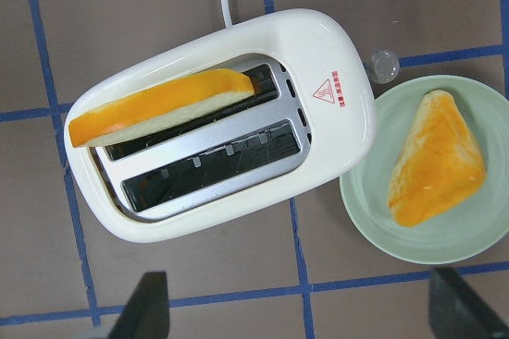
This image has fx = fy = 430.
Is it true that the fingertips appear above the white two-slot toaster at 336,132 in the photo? no
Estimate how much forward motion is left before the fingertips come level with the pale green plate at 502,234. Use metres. 0.281
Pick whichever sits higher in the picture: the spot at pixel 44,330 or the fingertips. the fingertips
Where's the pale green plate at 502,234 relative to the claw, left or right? right
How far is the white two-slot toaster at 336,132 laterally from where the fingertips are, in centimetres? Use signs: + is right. 3.8
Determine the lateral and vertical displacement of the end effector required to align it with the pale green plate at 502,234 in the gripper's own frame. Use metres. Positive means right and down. [0.237, 0.090]
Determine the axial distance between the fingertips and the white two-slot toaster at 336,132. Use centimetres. 14.3
